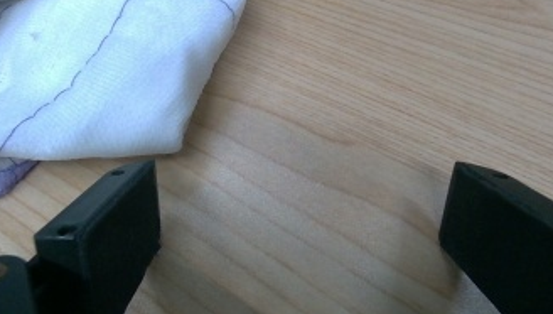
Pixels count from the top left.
In terms of distance from the camera, does the spot at column 515, row 287 exceed the spot at column 538, row 112?
No
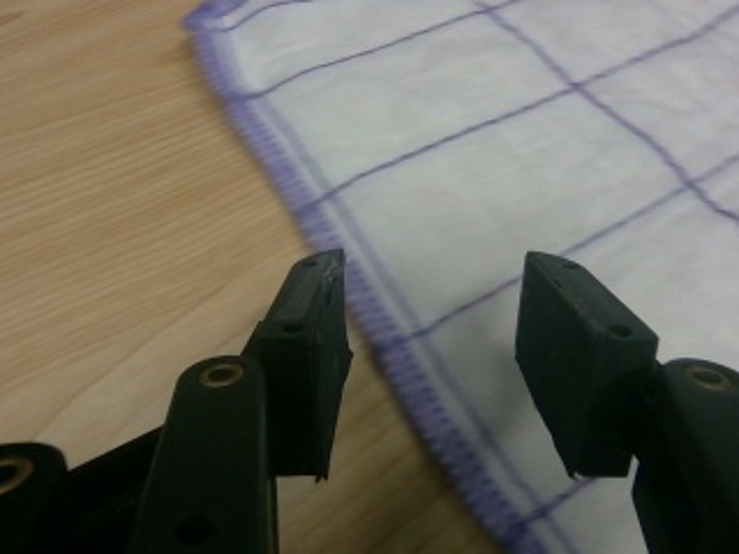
In terms of distance from the camera, does the spot at column 615, row 229 exceed the spot at column 345, row 61?
No
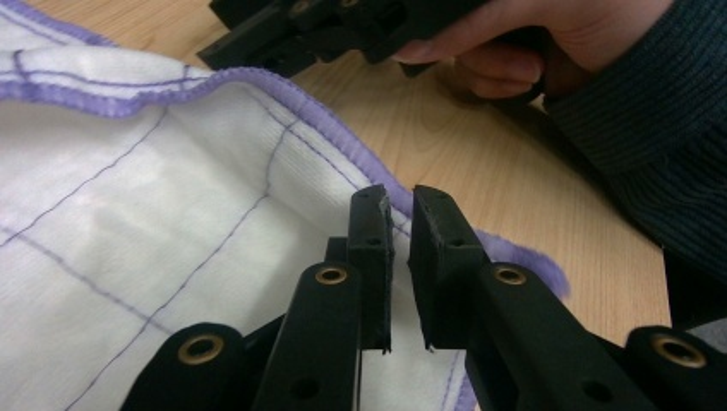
In terms of distance from the camera, does the spot at column 681, row 119 exceed the spot at column 508, row 305?
Yes
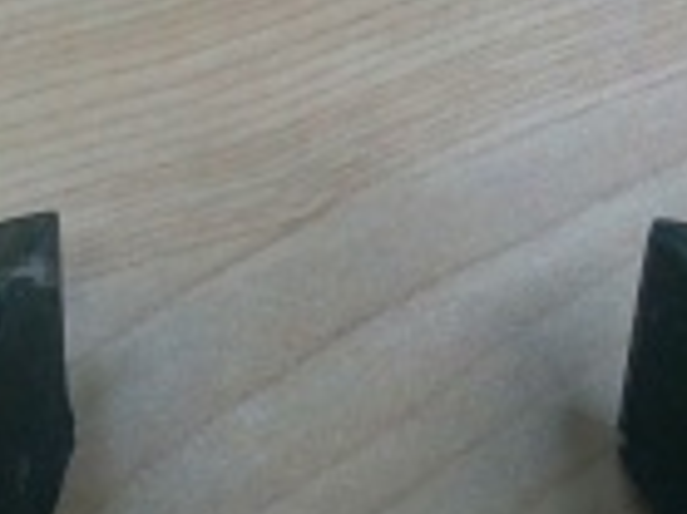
In terms of distance from the camera, does the spot at column 521, row 422 exceed the spot at column 511, row 66?
No
